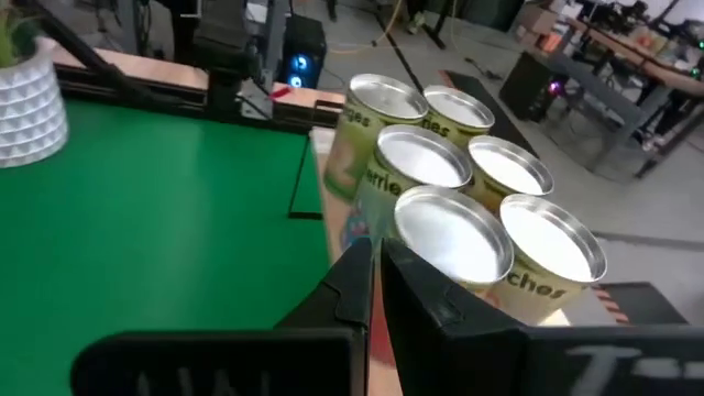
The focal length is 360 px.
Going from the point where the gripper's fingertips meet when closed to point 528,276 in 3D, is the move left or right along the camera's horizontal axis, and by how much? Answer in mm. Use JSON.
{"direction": "right", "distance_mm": 90}

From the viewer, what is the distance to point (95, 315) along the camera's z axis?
1.130 feet

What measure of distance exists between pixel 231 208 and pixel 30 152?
249 mm

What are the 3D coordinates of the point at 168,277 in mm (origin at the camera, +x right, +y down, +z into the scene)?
(-200, 90, 395)

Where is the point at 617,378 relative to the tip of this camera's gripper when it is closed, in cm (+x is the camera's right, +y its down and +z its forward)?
(1.7, 0.0, -7.3)

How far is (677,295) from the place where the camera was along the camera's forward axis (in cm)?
196.4

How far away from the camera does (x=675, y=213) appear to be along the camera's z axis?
2733 mm

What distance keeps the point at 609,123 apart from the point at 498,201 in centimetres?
382.5

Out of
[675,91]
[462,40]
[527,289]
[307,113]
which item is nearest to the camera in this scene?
[527,289]

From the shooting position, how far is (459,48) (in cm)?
431.9

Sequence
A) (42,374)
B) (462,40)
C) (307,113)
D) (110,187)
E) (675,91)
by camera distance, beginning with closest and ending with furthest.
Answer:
(42,374)
(110,187)
(307,113)
(675,91)
(462,40)

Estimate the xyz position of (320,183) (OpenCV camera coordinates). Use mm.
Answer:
(-29, -13, 361)

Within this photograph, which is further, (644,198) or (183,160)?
(644,198)

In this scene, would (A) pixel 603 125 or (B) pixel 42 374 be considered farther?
(A) pixel 603 125

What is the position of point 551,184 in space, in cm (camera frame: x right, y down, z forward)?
(14.7, -0.9, 26.0)

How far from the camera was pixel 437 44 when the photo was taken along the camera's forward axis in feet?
13.948

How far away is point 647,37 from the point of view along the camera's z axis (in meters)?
2.820

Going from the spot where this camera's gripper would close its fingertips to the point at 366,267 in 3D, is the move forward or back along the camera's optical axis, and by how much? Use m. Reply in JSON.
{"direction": "back", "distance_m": 0.026}

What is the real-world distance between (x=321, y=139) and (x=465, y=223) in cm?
23.2

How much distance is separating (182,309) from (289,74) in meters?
1.812

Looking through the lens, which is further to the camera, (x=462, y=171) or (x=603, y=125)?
(x=603, y=125)

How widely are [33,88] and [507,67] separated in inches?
186.47

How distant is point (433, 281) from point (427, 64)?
12.687ft

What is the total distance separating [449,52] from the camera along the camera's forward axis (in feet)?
13.632

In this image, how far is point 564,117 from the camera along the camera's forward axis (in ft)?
11.319

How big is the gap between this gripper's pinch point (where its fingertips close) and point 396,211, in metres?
0.088

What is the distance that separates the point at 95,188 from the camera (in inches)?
17.89
